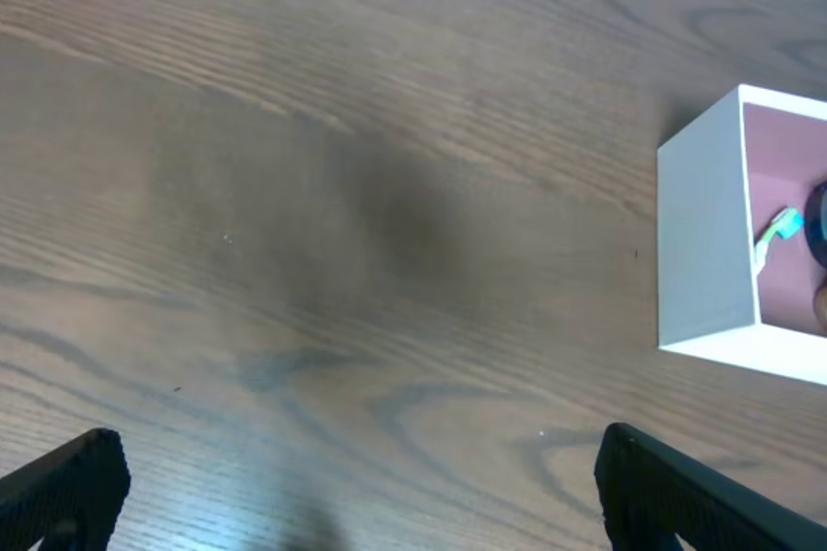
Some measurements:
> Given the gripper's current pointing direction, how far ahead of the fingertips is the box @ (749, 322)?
That'd be 19.8 cm.
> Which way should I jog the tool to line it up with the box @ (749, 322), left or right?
Right, judging by the image.
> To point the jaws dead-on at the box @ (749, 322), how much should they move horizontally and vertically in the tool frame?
You'd move 25.3 cm right and 9.2 cm down.
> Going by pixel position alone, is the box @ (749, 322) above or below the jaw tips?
In the picture, the box @ (749, 322) is above the jaw tips.
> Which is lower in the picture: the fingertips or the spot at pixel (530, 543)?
In the picture, the spot at pixel (530, 543) appears lower than the fingertips.
